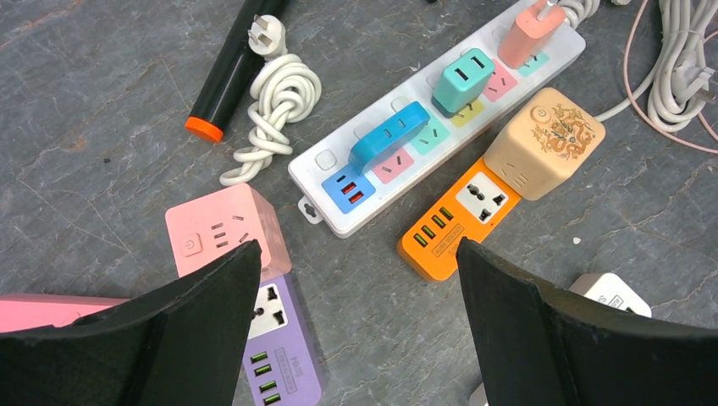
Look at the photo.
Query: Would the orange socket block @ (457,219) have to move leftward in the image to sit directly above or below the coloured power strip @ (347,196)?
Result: yes
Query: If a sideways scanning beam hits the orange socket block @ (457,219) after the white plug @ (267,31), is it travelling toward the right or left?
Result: right
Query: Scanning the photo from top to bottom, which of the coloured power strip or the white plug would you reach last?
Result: the coloured power strip
